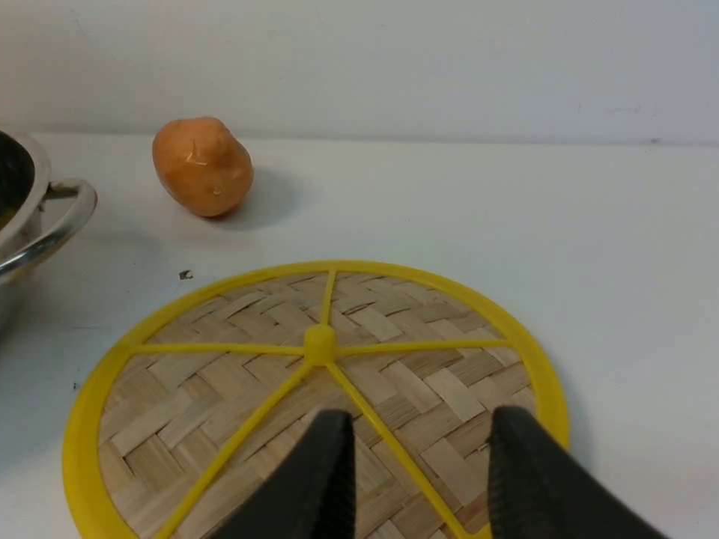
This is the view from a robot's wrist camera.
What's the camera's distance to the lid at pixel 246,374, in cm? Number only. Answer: 31.7
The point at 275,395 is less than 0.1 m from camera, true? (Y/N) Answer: N
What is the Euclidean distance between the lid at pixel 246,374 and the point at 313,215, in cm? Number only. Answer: 17.9
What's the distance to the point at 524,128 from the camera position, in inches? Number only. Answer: 22.0
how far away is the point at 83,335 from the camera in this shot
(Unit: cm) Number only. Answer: 37.3
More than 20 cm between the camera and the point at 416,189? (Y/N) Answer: Y
